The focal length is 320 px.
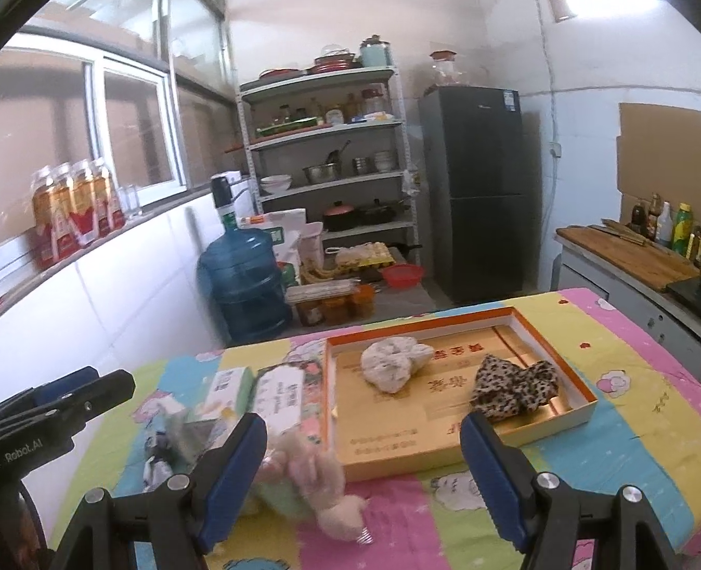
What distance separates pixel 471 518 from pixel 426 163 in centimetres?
227.6

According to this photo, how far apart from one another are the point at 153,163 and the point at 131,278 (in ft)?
2.196

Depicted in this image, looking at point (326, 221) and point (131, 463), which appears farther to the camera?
point (326, 221)

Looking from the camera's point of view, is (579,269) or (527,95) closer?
(579,269)

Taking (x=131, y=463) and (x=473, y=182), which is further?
(x=473, y=182)

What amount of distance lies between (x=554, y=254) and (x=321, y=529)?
2.239 meters

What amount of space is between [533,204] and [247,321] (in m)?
1.954

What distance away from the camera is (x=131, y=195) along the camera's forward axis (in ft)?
2.219

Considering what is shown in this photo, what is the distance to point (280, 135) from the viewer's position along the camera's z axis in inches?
71.05

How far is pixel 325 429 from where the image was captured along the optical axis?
29.7cm

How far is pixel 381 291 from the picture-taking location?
1.325 metres

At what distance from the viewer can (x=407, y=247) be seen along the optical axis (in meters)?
2.187

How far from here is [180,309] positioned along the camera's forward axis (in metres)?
0.852

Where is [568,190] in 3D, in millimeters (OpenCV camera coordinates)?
(1333, -644, 1600)

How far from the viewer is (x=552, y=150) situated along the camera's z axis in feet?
5.330

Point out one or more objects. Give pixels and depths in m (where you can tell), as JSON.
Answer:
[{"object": "leopard-print scrunchie", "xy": [515, 388], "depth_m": 0.305}, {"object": "pale scrunchie", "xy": [391, 363], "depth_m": 0.379}, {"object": "table", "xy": [645, 418]}]

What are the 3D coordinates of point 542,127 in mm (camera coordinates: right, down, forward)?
(1240, -1107, 1668)

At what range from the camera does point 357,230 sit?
2097 mm
